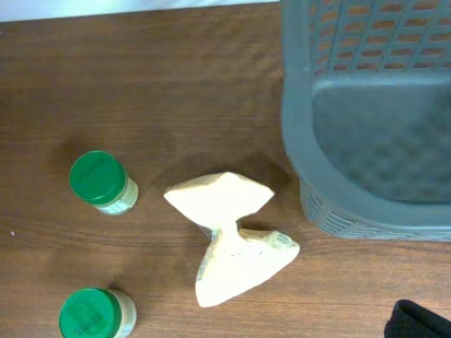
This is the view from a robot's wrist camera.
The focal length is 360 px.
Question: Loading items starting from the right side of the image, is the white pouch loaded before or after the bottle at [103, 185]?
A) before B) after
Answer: A) before

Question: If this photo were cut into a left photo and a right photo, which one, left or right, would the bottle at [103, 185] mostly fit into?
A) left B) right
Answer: A) left

